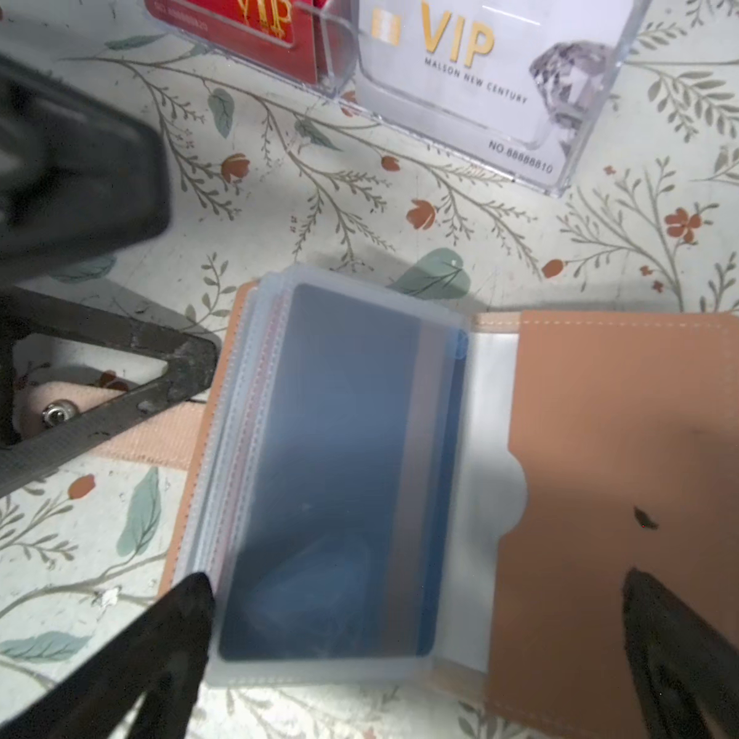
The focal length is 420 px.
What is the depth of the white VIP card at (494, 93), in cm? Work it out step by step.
Physical span ≈ 8.8 cm
Edge pixels: (356, 93), (600, 93)
Span in pixels = 600 - 356 = 244 px
Distance from the camera = focal length * physical span / span in pixels = 420 * 8.8 / 244 = 15.1 cm
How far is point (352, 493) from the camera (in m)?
0.111
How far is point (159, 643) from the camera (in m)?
0.072
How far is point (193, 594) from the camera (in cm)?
8.4
